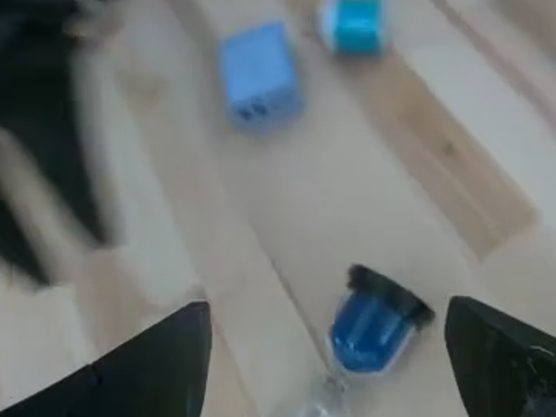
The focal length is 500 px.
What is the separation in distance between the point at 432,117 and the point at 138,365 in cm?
25.2

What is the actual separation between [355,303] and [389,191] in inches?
3.03

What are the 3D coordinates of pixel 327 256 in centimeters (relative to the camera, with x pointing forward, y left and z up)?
(27.7, -2.7, -2.7)

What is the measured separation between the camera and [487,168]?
0.264 metres

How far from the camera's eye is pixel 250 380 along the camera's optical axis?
0.265m

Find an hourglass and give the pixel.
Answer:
(339, 374)

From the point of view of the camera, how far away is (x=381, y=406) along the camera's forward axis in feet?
0.776

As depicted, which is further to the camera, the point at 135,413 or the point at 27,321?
the point at 27,321

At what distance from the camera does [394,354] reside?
0.725ft

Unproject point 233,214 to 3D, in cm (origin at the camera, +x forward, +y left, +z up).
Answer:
(30.8, 2.7, -0.4)

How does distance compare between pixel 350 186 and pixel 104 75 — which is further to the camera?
pixel 104 75

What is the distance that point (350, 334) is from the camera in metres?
0.224

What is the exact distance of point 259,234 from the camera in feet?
0.973

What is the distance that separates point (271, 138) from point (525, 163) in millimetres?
148

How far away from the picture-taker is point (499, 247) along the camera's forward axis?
24.7cm

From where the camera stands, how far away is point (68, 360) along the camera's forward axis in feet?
1.017

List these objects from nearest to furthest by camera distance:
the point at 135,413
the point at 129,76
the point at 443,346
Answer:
1. the point at 135,413
2. the point at 443,346
3. the point at 129,76

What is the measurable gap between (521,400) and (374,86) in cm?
25.6
